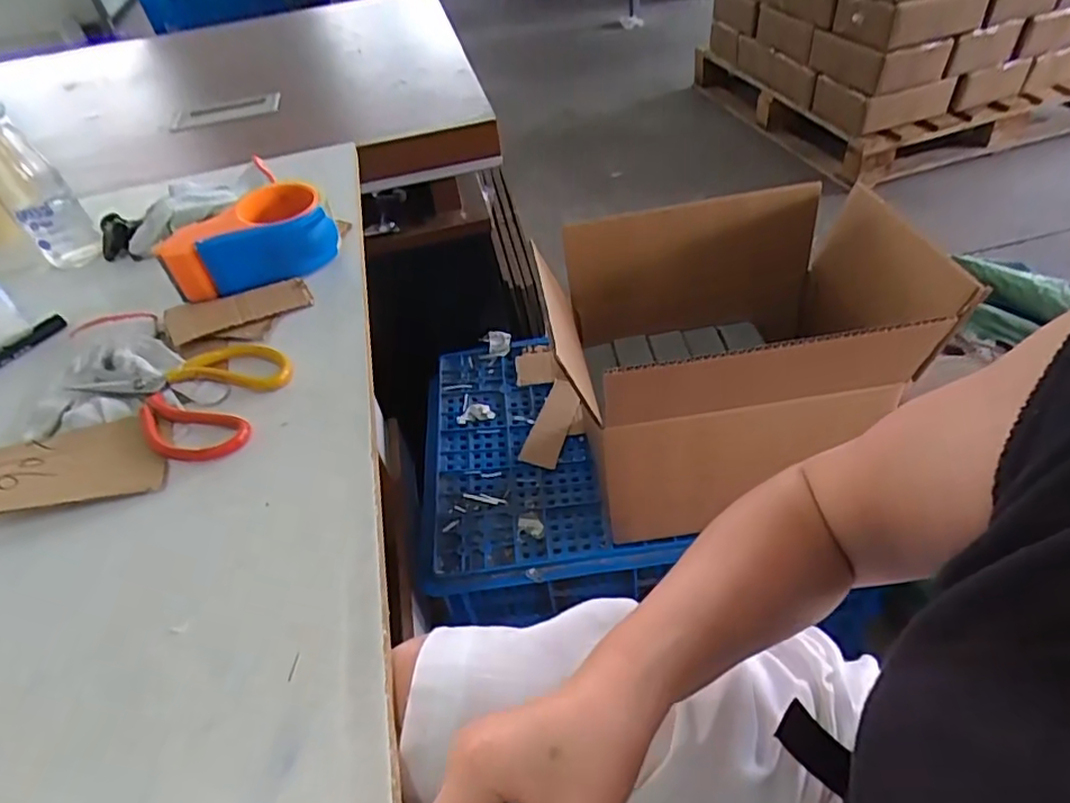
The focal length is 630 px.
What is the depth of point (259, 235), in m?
0.588
